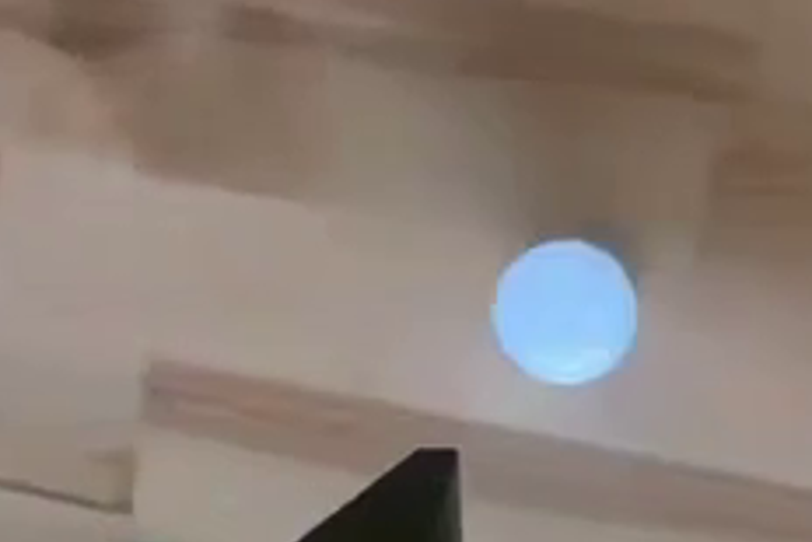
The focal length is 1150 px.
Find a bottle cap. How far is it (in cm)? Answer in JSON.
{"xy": [565, 316], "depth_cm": 20.9}
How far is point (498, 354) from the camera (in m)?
0.274
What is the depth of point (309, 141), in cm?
27.1
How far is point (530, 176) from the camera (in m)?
0.266
